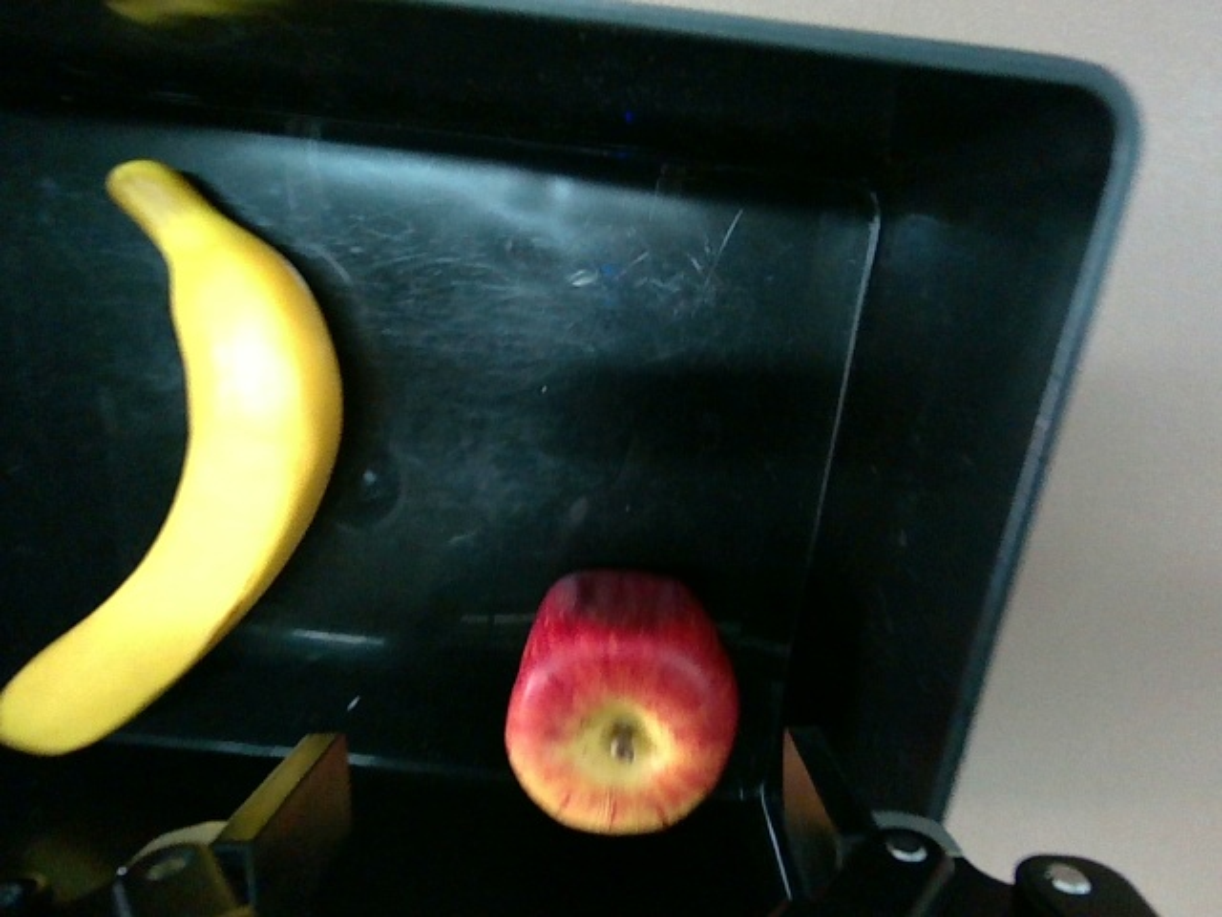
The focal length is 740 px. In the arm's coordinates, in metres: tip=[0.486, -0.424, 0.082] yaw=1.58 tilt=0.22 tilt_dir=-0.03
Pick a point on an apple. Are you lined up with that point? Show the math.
Apple: at (621, 725)
Going straight down, the gripper lands at: (578, 667)
Gap right in the picture ≈ 0.012 m
Gap up in the picture ≈ -0.015 m
Picture right, in the arm's axes = (cos(yaw), sin(yaw)) = (cos(1.58), sin(1.58)) = (-0.009, 1.000)
Picture up, in the arm's axes = (-sin(yaw), cos(yaw)) = (-1.000, -0.009)
Move = gap right × picture right + gap up × picture up = 0.012 × (-0.009, 1.000) + (-0.015) × (-1.000, -0.009) = (0.015, 0.012) m
New position = tip + move = (0.486, -0.424) + (0.015, 0.012) = (0.501, -0.412) m
Distance to move = √(0.015² + 0.012²) = 0.019 m
Lined up (within 0.02 m)? 0.019 < 0.02, so yes
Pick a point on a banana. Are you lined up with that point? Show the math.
Banana: at (264, 400)
Going straight down, the gripper lands at: (578, 667)
Gap right in the picture ≈ -0.084 m
Gap up in the picture ≈ 0.067 m
Picture right, in the arm's axes = (cos(yaw), sin(yaw)) = (cos(1.58), sin(1.58)) = (-0.009, 1.000)
Picture up, in the arm's axes = (-sin(yaw), cos(yaw)) = (-1.000, -0.009)
Move = gap right × picture right + gap up × picture up = -0.084 × (-0.009, 1.000) + 0.067 × (-1.000, -0.009) = (-0.066, -0.085) m
New position = tip + move = (0.486, -0.424) + (-0.066, -0.085) = (0.420, -0.509) m
Distance to move = √((-0.066)² + (-0.085)²) = 0.108 m
Lined up (within 0.02 m)? 0.108 ≥ 0.02, so no
